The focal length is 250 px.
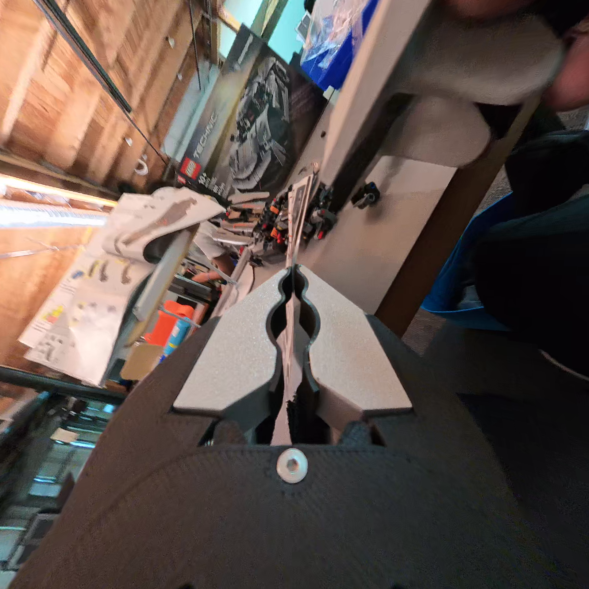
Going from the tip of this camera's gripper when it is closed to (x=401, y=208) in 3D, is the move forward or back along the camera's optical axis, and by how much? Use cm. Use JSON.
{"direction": "forward", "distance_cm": 4.1}

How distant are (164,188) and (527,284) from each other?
78.5 cm

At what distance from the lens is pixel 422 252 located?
0.546ft

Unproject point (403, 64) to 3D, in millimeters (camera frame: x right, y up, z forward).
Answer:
(37, 78, 84)

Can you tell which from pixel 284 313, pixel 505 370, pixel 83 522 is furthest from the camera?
pixel 505 370

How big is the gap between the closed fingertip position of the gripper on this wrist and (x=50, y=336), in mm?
624

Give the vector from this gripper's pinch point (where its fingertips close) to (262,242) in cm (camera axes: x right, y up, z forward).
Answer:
(-5.1, 6.7, 24.0)

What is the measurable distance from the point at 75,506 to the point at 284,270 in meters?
0.101

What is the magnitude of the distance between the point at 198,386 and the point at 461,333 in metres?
1.057

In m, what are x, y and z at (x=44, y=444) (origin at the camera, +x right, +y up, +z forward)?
(-4.973, -2.986, 4.924)

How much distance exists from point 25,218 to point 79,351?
3.346m

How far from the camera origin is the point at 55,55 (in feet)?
9.991

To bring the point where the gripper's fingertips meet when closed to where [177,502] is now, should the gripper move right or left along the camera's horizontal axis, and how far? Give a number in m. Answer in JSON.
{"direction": "left", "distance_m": 0.021}

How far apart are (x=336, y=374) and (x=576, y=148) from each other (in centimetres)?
71.3

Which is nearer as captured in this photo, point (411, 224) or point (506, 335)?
point (411, 224)

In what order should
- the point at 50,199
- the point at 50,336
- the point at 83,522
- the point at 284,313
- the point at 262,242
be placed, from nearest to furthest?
the point at 83,522
the point at 284,313
the point at 262,242
the point at 50,336
the point at 50,199

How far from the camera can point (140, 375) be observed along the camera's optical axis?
211.0cm

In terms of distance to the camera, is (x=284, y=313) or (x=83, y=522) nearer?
(x=83, y=522)

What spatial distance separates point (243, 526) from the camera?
0.042 metres

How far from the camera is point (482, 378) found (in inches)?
30.94

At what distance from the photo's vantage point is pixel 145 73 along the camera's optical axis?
15.329 feet

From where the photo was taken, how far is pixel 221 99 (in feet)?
2.033

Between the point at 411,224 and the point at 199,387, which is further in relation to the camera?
the point at 411,224

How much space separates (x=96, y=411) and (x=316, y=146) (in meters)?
6.237

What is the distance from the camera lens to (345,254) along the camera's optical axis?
23.9 centimetres

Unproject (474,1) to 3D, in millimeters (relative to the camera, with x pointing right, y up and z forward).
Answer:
(55, 90, 76)

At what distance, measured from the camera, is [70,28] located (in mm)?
2542
